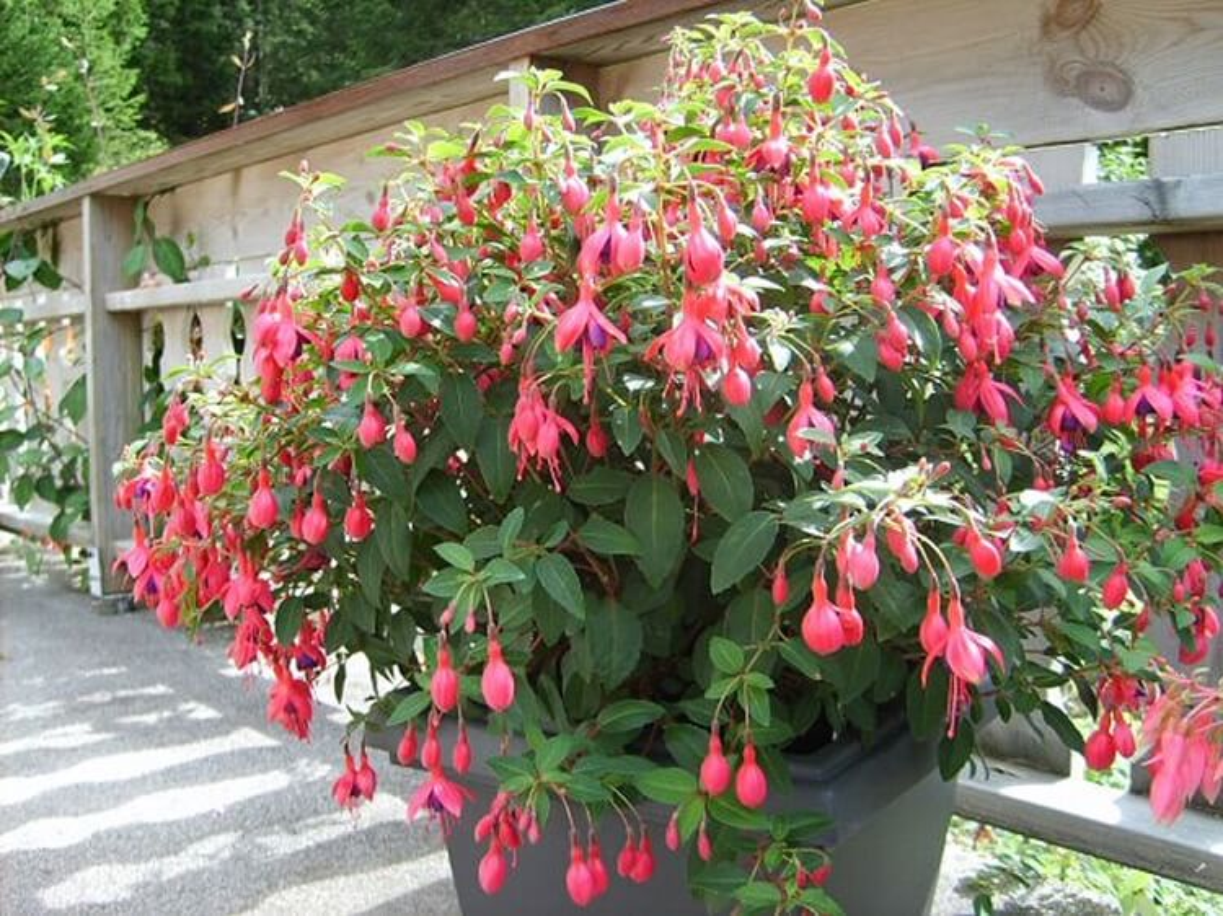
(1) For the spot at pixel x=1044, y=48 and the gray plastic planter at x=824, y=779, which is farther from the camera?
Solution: The spot at pixel x=1044, y=48 is further away.
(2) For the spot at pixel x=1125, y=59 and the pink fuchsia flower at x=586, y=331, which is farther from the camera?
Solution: The spot at pixel x=1125, y=59 is further away.
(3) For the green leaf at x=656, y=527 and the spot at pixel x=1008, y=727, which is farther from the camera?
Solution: The spot at pixel x=1008, y=727 is further away.
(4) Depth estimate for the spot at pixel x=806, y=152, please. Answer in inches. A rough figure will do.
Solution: It's roughly 48 in from the lens.
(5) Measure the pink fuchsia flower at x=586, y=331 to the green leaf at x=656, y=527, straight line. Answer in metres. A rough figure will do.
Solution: Close to 0.14 m.
